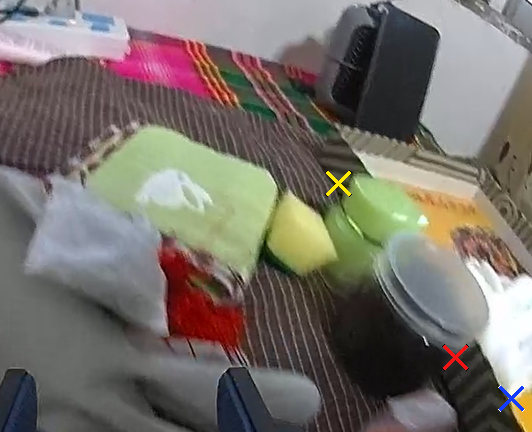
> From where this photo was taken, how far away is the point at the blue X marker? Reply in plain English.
It's 282 millimeters away.
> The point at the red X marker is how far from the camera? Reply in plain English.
Its depth is about 265 millimeters.
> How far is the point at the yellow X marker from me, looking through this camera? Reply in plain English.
Estimated at 388 millimeters.
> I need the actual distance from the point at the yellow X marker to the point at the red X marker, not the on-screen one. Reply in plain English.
About 171 millimeters, straight-line.
